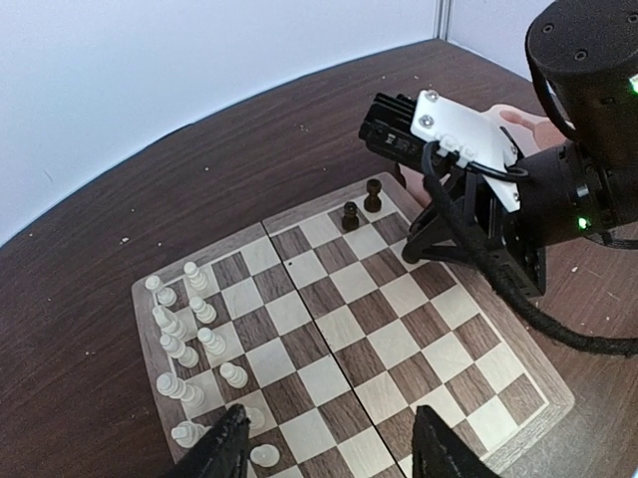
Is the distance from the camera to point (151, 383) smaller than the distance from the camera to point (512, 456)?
No
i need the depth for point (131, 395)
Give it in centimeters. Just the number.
24.5
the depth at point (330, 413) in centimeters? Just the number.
21.2
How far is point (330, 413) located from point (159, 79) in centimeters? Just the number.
50.4
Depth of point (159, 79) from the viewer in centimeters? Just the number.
42.6
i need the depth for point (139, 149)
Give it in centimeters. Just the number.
47.3
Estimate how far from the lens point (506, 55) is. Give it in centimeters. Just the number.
59.1
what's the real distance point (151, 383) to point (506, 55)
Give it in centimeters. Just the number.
84.7
